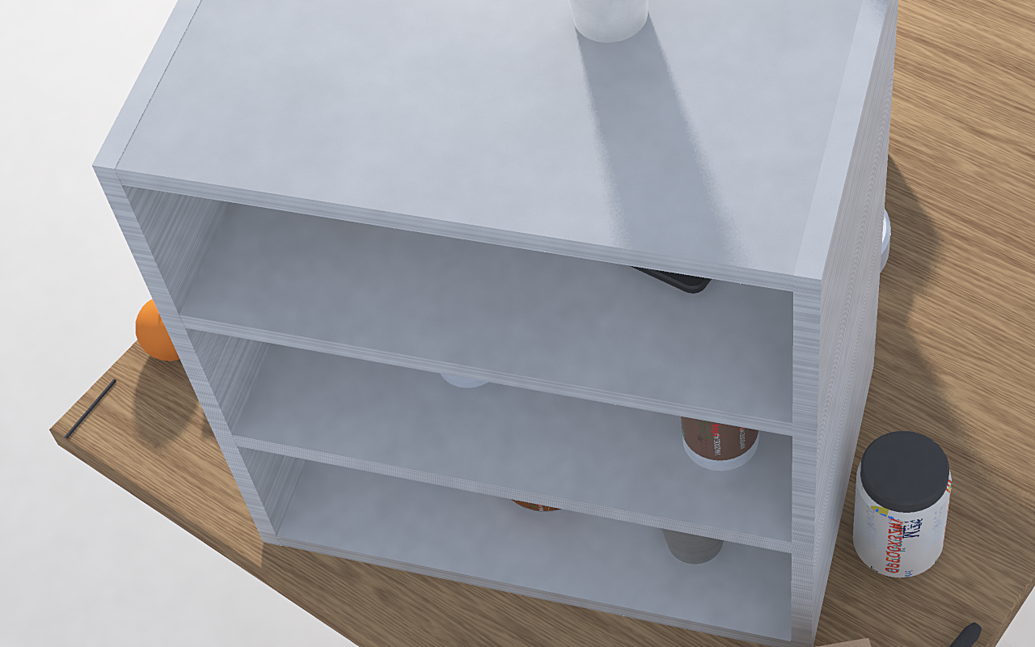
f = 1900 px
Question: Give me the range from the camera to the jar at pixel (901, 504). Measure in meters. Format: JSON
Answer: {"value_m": 1.45}

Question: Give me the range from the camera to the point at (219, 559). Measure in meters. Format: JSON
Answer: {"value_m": 2.51}

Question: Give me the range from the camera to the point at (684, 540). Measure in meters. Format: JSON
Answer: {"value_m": 1.51}

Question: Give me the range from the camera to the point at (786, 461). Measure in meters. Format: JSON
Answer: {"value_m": 1.41}

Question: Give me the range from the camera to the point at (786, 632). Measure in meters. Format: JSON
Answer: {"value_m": 1.51}

